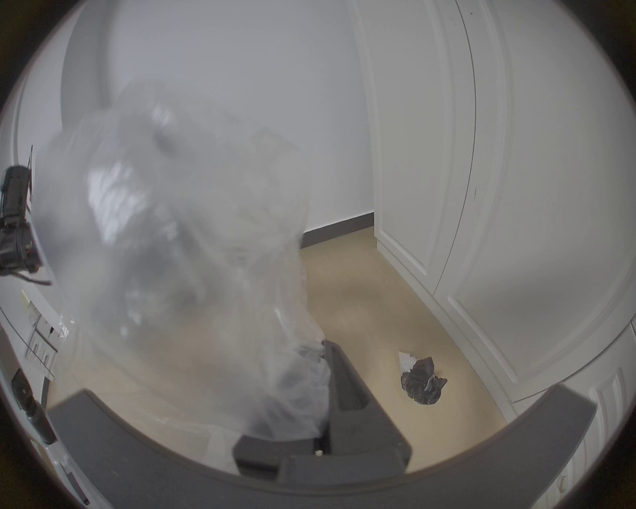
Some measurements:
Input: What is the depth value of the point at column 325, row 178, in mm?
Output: 773 millimetres
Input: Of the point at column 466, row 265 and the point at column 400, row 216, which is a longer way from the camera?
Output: The point at column 400, row 216
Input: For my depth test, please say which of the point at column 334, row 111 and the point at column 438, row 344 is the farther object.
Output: The point at column 334, row 111
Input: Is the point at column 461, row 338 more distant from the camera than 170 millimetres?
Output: Yes
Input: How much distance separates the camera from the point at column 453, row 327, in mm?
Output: 413 millimetres
